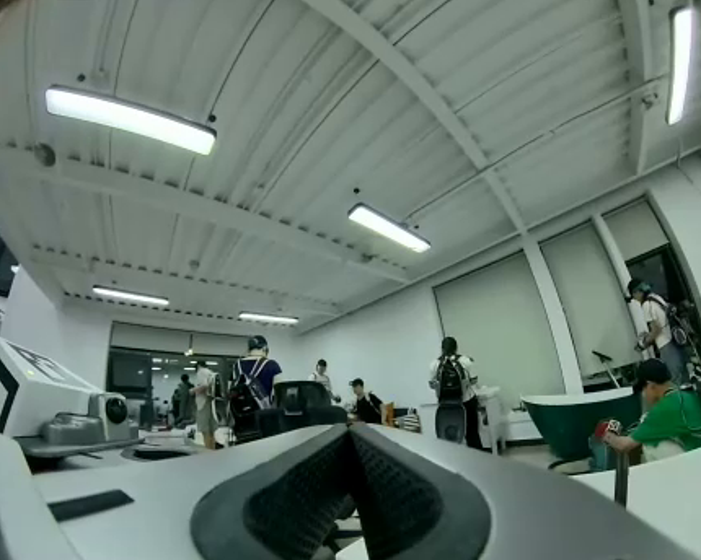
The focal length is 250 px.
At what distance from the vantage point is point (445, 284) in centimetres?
388.8

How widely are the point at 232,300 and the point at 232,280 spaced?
2.007ft

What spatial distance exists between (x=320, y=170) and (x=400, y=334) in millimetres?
3098

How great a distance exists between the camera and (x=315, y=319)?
5.57m

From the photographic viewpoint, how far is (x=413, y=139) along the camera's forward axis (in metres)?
1.91

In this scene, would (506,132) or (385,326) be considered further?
(385,326)

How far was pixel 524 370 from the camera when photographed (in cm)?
274.2

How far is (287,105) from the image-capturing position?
155.7 centimetres

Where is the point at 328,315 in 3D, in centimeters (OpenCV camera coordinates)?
(-47.0, 74.5, 517.8)

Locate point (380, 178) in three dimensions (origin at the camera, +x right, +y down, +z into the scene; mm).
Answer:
(288, -984, 2292)

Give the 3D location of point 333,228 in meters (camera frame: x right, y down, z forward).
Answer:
(-0.203, -0.614, 2.913)

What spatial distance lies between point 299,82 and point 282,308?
12.747 ft

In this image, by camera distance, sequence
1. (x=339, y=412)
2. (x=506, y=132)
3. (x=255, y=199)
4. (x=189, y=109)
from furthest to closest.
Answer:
(x=255, y=199) → (x=506, y=132) → (x=189, y=109) → (x=339, y=412)

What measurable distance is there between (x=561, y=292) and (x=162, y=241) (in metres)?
5.16

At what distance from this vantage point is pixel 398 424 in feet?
10.55

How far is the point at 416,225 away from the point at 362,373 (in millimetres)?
3083

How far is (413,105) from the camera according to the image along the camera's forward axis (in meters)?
1.63

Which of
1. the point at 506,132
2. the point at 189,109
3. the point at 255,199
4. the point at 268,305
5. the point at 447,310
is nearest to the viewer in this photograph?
the point at 189,109

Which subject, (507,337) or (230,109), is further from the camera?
(507,337)

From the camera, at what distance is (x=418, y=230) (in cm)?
312.4

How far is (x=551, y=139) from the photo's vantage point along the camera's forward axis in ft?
5.97

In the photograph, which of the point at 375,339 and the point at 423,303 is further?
the point at 375,339

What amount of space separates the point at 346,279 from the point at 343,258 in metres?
1.09
